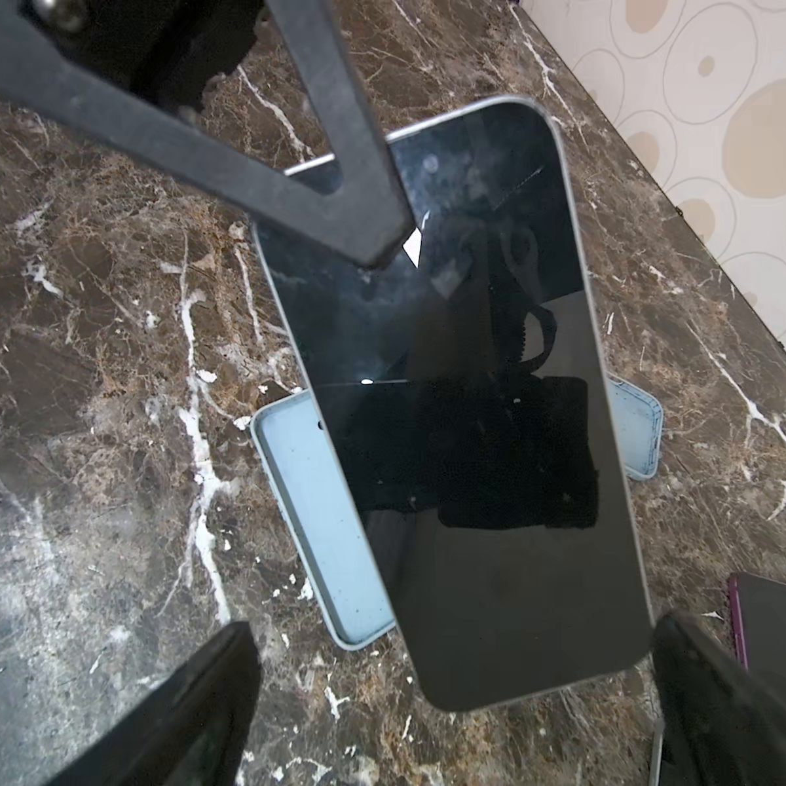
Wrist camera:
From fingertips to the phone @ (447, 345), what's the distance?
A. 6cm
B. 10cm
A. 6cm

